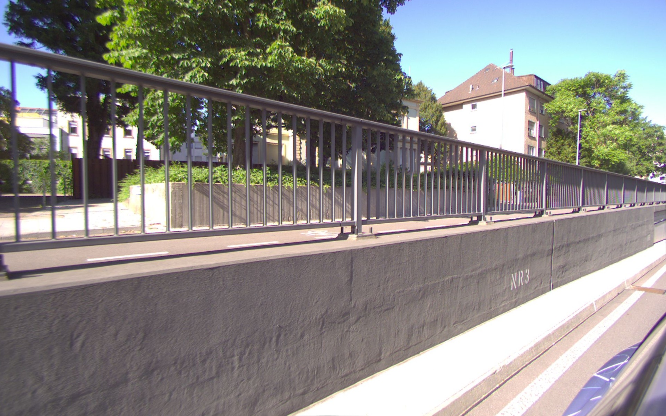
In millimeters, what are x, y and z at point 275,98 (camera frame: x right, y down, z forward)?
(-374, -710, 2421)

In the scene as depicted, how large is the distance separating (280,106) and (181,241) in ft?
15.1

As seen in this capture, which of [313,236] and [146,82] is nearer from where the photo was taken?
[146,82]

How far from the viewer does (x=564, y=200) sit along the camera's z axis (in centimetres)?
687

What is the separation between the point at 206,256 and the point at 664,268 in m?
10.9

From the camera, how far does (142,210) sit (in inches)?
361

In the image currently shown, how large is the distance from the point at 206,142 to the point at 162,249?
32.3ft

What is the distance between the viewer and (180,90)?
2068 millimetres

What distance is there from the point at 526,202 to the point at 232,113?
5058 mm

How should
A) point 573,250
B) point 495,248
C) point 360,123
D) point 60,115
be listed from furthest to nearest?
point 573,250
point 495,248
point 360,123
point 60,115

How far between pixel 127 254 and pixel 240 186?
3.45 m

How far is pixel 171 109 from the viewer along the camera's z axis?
1983 mm

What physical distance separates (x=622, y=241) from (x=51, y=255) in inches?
479

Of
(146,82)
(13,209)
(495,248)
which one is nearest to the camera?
(146,82)

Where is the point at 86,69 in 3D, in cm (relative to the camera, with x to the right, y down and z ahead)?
(-121, -65, 172)

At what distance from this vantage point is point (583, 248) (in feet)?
21.7

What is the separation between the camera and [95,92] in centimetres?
173

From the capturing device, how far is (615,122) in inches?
1444

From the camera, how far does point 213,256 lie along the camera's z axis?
5.07 meters

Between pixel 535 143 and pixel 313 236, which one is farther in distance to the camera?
pixel 535 143

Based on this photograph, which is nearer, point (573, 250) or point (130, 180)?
point (573, 250)

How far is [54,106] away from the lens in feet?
5.56

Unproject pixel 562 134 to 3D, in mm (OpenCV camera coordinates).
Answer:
(27418, -7839, 40300)
